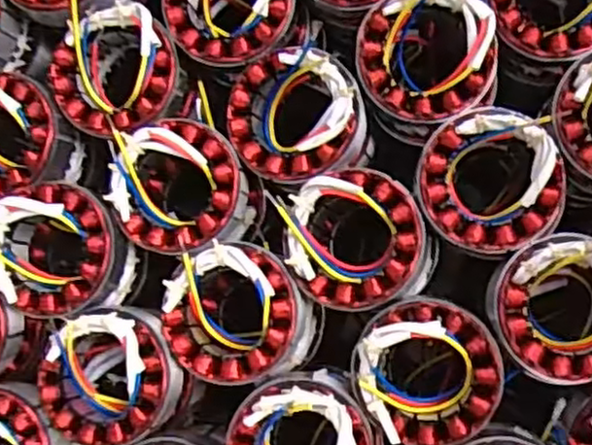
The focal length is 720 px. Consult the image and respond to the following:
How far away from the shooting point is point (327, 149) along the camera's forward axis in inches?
17.57

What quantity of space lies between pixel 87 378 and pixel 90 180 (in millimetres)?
141

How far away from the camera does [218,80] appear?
514 mm

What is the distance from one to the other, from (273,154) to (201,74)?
0.09 meters

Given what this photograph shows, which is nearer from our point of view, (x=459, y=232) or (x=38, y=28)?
(x=459, y=232)

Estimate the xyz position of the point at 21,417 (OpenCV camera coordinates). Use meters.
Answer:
(-0.171, 0.122, 0.451)

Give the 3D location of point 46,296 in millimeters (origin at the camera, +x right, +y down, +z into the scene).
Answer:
(-158, 47, 454)

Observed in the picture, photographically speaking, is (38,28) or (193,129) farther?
(38,28)

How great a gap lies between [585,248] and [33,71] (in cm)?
40.0

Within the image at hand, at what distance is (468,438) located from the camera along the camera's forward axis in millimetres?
416

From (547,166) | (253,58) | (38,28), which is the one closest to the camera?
(547,166)

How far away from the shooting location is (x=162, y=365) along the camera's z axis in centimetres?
44.2

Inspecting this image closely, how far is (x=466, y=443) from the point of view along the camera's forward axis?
41.5 centimetres

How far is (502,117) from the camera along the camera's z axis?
425 millimetres

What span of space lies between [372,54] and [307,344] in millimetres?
191

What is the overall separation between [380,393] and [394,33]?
0.725 feet

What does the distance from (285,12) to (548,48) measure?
168mm

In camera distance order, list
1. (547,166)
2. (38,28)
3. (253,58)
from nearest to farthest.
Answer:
(547,166), (253,58), (38,28)

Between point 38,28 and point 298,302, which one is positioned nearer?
point 298,302

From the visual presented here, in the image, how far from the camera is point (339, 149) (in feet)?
1.47

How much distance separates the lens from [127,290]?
1.592 feet

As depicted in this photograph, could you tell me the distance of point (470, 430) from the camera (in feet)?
1.37

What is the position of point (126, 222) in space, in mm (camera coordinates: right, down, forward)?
(-108, 0, 457)
